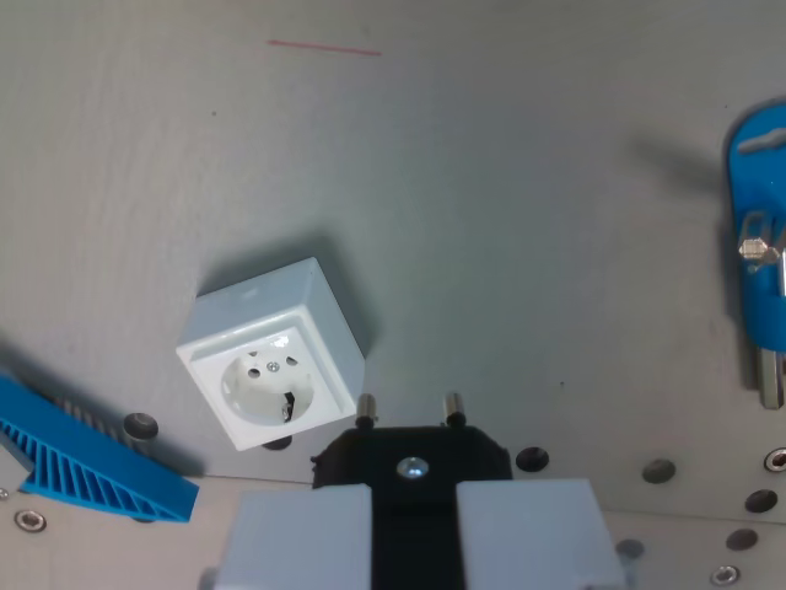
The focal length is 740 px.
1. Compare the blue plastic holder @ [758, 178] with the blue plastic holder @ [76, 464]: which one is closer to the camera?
The blue plastic holder @ [758, 178]
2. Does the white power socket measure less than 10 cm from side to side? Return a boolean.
True
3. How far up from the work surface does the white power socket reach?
5.0 cm
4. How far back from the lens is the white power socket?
32.7 cm
